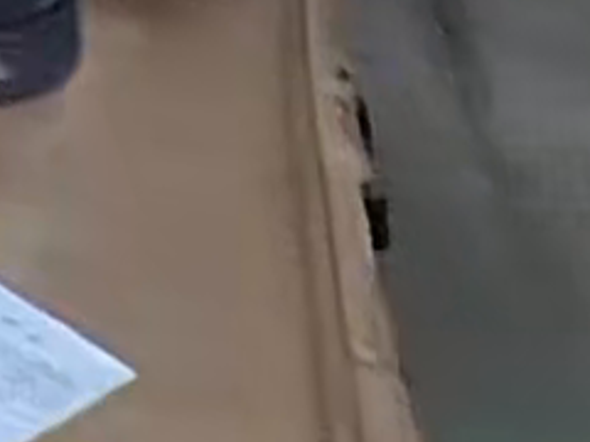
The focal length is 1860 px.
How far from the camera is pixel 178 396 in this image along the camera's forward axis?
71.4 cm

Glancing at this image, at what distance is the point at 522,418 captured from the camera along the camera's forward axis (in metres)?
1.842

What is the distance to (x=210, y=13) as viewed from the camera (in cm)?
101.0

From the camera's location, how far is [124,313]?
759 millimetres

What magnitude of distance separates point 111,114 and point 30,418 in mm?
262

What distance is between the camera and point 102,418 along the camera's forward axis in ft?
2.283

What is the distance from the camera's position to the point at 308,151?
823 millimetres

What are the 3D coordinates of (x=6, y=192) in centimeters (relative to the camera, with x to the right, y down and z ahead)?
(-13.3, -1.3, 84.7)

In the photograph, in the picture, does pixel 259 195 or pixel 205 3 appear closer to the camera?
pixel 259 195

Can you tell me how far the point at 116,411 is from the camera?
700mm

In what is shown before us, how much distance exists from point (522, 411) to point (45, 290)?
1.127 metres

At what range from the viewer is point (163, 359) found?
2.404ft

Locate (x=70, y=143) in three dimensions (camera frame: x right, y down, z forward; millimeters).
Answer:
(-107, -37, 884)

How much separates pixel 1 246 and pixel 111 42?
179 millimetres

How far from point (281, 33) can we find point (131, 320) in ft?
0.977

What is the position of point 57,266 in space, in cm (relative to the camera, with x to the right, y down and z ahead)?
(-10.1, 2.0, 79.0)

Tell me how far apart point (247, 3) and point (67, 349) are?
35.6 cm

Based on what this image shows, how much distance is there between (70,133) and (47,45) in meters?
0.049

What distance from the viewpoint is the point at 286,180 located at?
0.794 meters
